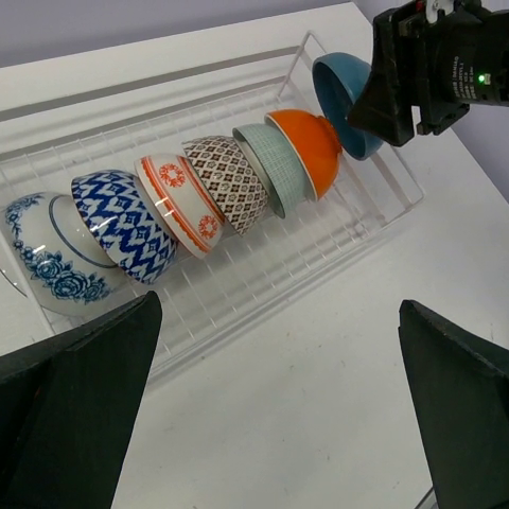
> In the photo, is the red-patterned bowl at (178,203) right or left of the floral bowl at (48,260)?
Right.
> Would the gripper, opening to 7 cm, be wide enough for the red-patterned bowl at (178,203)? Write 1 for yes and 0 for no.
1
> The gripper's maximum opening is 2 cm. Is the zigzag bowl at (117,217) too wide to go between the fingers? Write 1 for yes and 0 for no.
1
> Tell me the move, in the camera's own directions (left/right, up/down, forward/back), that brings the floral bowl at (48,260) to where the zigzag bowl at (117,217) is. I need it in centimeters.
Right by 4.3 cm; up by 3.4 cm; forward by 2.4 cm.
